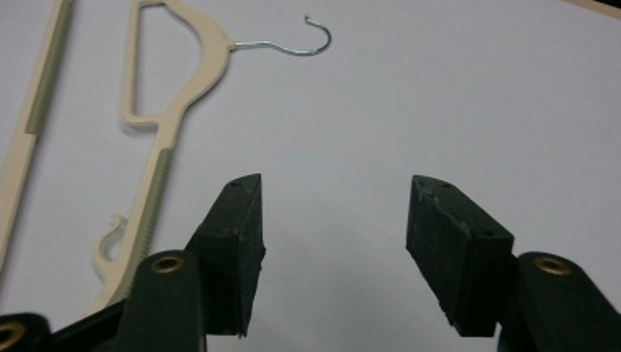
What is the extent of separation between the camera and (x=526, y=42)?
12.10 inches

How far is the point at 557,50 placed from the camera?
0.302 metres

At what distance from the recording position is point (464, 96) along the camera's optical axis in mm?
257

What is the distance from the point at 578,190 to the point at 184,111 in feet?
0.797

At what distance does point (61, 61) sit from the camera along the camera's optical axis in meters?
0.254

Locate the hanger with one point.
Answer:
(203, 27)

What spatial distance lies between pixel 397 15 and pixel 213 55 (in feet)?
0.551

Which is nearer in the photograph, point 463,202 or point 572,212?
point 463,202

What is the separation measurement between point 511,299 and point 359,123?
0.575ft

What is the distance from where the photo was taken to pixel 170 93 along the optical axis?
24.0 cm

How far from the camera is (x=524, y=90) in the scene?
0.266 metres

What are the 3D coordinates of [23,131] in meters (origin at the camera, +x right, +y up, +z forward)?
(-0.171, 0.027, 0.211)

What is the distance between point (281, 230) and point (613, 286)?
16.4cm

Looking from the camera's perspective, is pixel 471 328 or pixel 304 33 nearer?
pixel 471 328

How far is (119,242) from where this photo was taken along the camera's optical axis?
0.174m

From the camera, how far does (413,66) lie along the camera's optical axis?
275 mm

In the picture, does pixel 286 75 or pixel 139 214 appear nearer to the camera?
pixel 139 214

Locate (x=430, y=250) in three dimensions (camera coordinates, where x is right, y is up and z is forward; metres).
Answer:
(0.029, -0.018, 0.087)
